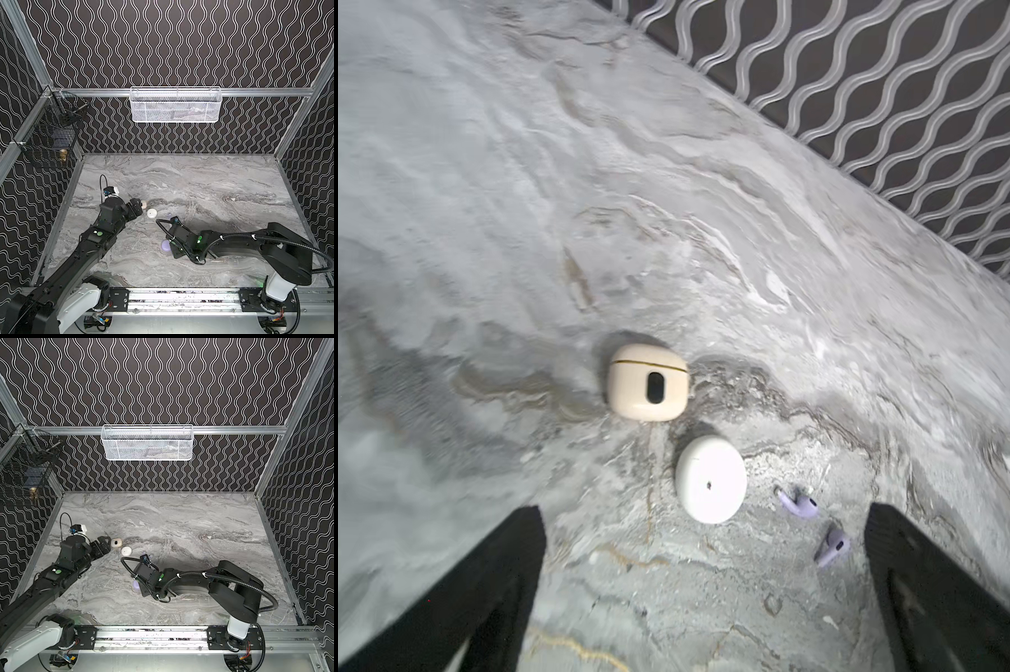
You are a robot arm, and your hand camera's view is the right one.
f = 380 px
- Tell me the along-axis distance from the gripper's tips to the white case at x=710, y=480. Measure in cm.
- 10.5 cm.
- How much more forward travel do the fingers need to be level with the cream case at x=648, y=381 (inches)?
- 5.2 in in the pointing direction.
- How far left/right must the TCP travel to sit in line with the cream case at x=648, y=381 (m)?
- Approximately 0.036 m left.
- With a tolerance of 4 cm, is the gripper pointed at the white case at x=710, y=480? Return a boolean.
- False
